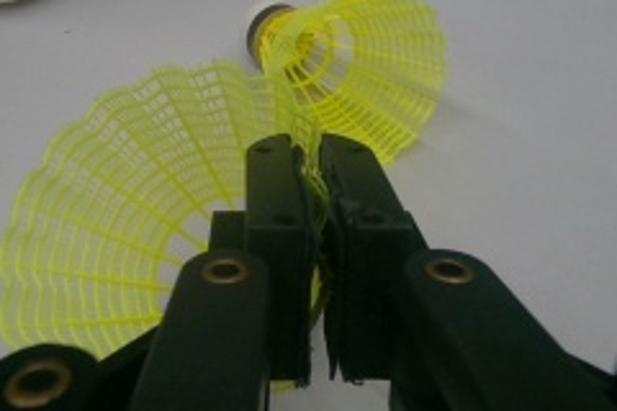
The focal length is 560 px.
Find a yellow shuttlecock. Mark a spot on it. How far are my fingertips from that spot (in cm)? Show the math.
Where the fingertips would meet: at (302, 176), depth ≈ 11.2 cm
Yellow shuttlecock: at (356, 47), depth ≈ 20.7 cm
Forward = object depth - fingertip depth = 20.7 - 11.2 = 9.5 cm
Right of the fingertips ≈ 2.7 cm
Down from the fingertips ≈ -4.2 cm
Straight-line distance = √(forward² + right² + down²) = √(9.5² + 2.7² + (-4.2)²) = 10.7 cm
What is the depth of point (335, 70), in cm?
21.6
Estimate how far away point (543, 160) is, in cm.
19.1
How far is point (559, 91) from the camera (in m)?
0.21
